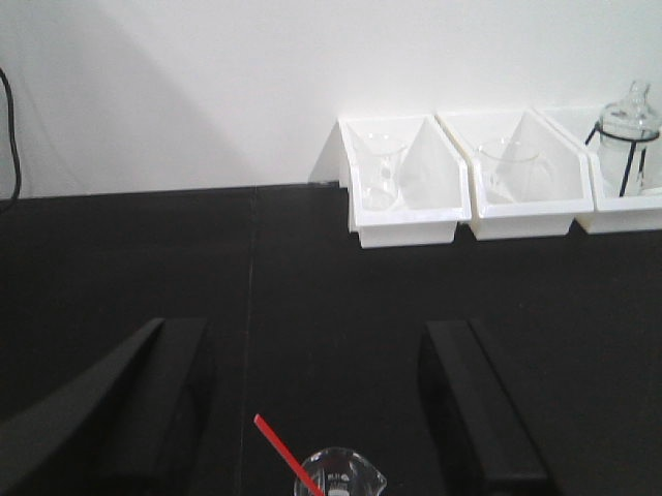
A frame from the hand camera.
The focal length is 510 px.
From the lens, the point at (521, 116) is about 83 centimetres away.
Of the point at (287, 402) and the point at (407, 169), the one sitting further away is the point at (407, 169).
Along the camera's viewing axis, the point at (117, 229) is 76 centimetres out.
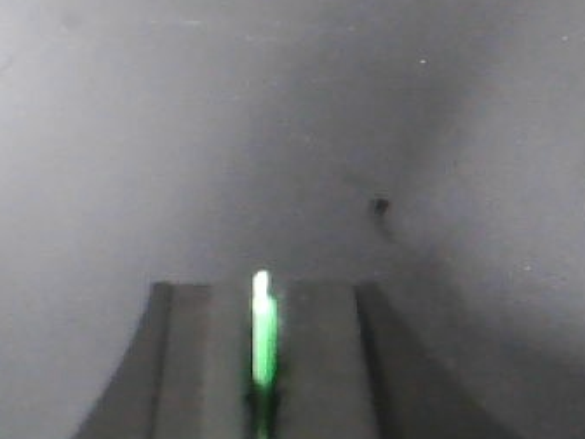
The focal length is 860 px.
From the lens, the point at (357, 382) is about 10 centimetres away.
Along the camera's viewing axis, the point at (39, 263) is 20 centimetres out.
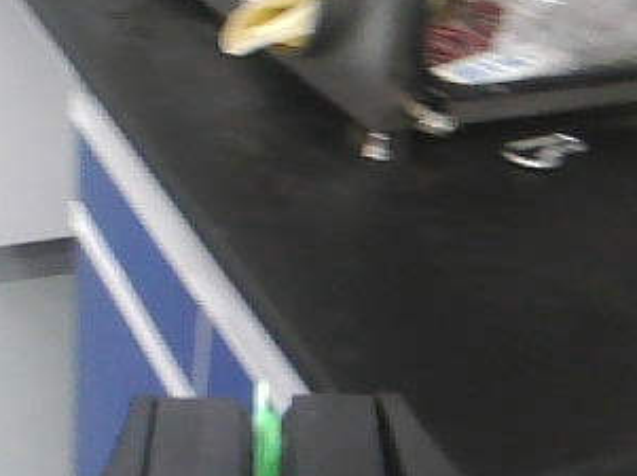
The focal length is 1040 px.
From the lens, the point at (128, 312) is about 110 centimetres away.
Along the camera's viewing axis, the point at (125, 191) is 104 centimetres out.
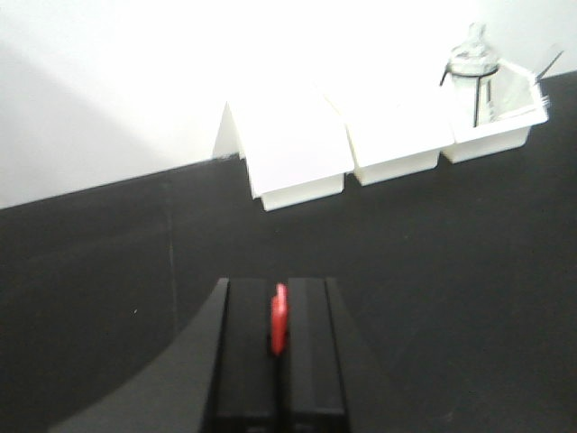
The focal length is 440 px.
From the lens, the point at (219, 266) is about 61 centimetres away.
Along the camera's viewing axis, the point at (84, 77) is 72 centimetres out.
